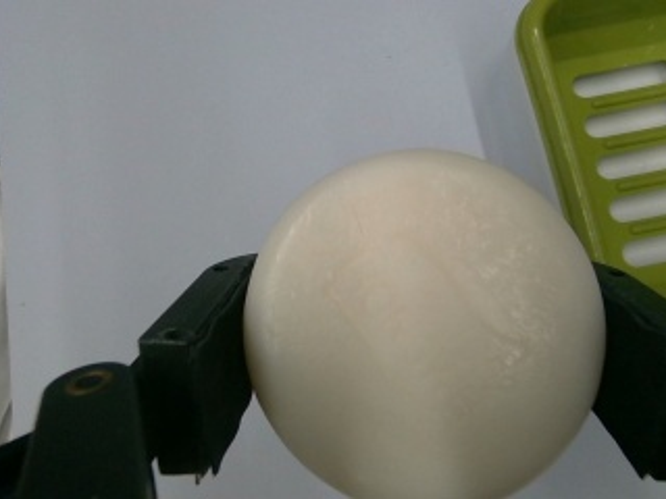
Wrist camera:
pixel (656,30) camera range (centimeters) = 16.5
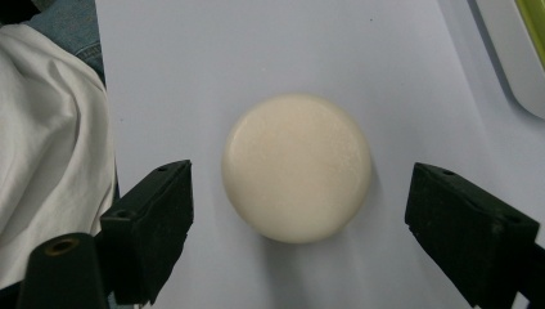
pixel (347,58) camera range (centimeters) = 15.9
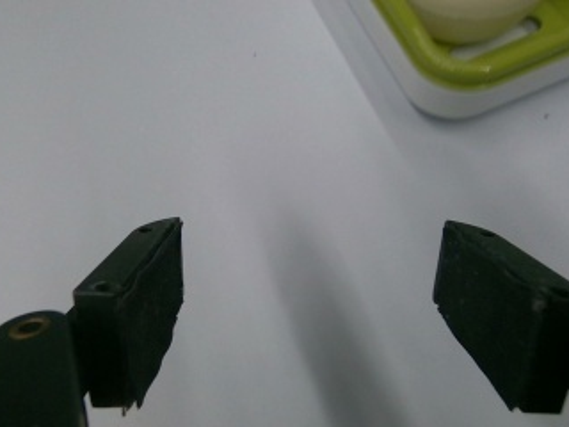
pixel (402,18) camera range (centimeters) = 15.2
